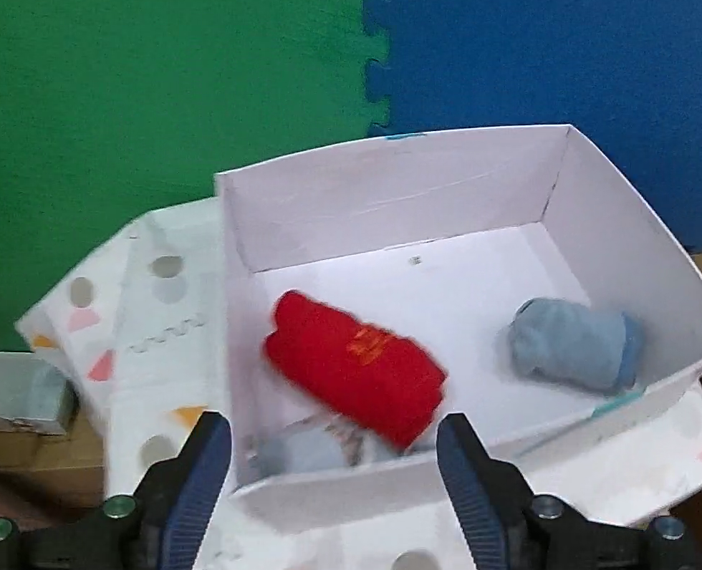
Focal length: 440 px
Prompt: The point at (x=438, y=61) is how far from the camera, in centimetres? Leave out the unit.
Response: 40.0

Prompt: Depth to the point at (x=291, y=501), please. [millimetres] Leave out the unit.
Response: 190

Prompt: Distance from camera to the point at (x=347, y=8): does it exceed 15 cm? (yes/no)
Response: Yes

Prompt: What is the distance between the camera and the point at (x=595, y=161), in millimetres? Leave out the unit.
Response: 310

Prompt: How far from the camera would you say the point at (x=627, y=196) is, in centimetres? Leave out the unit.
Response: 28.3

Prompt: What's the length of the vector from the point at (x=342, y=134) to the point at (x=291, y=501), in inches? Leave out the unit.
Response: 14.6

